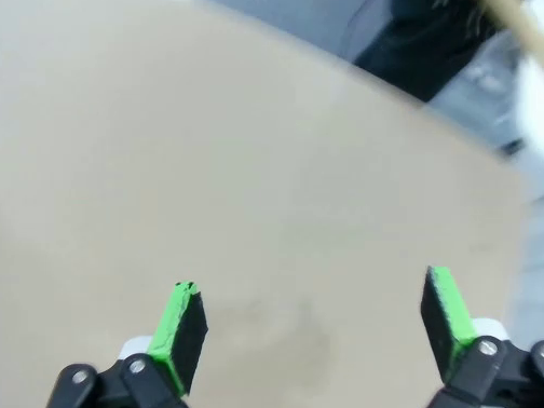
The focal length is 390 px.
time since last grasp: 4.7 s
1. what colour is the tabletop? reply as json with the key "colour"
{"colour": "beige"}
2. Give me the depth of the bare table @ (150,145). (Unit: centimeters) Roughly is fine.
45
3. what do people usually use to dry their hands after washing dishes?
a towel
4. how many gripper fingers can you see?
two
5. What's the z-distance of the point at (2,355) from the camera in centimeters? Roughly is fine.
34
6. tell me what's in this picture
a robot gripper with two black and bright green fingertips is over an empty beige tabletop, with a blurry floor and some dark stuff in the background at the top right.
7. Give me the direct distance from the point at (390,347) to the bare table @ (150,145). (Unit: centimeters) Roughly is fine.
36
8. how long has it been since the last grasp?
4.7 s
